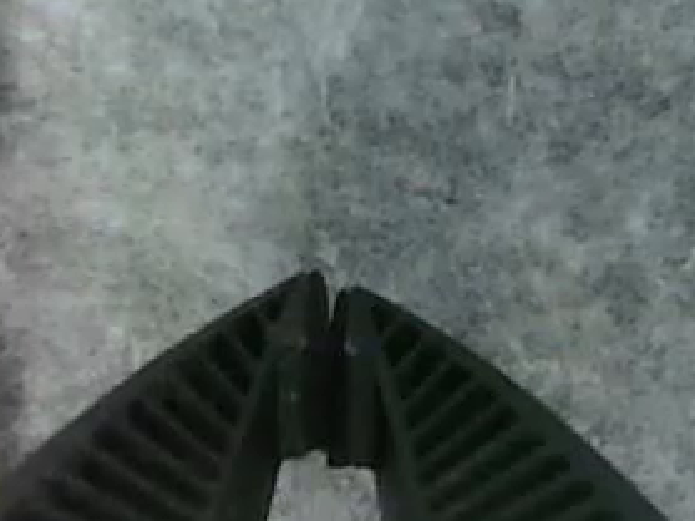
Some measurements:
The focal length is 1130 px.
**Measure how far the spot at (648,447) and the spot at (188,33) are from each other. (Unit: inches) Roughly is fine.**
My estimate is 3 inches.

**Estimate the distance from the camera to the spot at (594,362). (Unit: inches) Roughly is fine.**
5 inches, roughly.

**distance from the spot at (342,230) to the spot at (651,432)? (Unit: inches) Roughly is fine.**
Close to 2 inches.

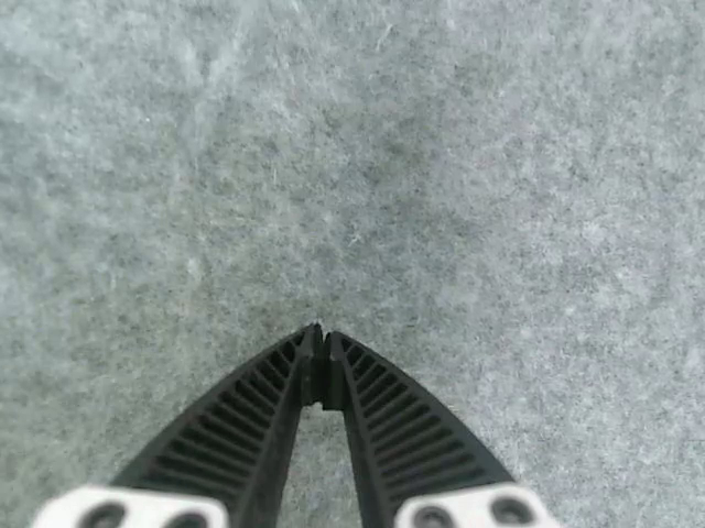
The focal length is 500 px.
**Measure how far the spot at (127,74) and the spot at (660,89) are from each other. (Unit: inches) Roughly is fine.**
My estimate is 8 inches.

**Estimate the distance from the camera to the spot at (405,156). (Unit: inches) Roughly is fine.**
6 inches, roughly.

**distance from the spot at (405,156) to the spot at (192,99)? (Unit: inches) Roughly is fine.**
Close to 3 inches.

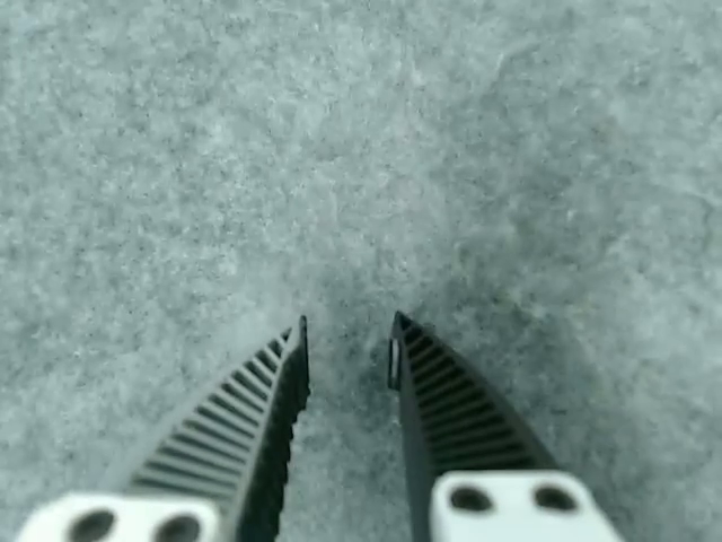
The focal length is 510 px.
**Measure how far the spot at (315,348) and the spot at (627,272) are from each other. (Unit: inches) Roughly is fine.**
My estimate is 3 inches.

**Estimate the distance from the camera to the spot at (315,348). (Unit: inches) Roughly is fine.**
5 inches, roughly.

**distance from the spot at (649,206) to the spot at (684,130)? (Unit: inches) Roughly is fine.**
Close to 1 inch.

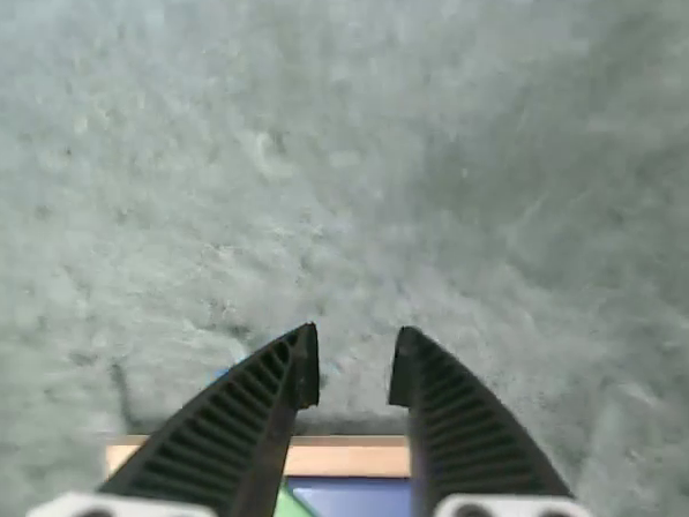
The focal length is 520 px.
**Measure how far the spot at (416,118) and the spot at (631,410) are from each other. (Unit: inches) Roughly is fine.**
My estimate is 5 inches.

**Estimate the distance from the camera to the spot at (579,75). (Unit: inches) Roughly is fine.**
7 inches, roughly.

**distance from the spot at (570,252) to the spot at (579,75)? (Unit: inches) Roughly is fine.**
Close to 2 inches.

